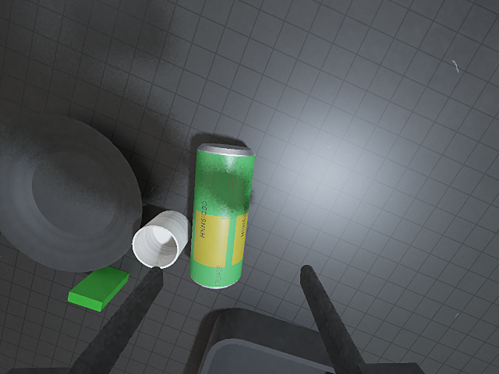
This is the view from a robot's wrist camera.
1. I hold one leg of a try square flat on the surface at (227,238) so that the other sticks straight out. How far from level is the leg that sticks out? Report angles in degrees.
~66 degrees.
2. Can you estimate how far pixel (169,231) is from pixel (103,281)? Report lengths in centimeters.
~11.2 centimetres.
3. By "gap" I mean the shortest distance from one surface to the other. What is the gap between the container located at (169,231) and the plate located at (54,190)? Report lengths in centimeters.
~0.5 centimetres.
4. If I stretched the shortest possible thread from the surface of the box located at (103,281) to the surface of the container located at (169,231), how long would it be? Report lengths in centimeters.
~5.8 centimetres.
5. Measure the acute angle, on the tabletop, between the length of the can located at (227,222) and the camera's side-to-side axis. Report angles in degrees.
~83 degrees.
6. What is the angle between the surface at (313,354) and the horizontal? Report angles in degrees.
~90 degrees.
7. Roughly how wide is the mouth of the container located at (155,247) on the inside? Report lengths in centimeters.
~4.2 centimetres.
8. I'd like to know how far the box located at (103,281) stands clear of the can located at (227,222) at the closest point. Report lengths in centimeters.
~8.8 centimetres.
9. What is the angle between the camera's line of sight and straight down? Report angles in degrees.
~14 degrees.
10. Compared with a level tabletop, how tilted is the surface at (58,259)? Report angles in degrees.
~27 degrees.
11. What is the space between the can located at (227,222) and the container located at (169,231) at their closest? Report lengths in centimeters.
~0.8 centimetres.
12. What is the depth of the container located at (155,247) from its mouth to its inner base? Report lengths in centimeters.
~4.0 centimetres.
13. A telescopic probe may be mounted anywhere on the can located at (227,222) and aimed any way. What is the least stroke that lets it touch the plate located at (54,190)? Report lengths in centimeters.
~5.5 centimetres.
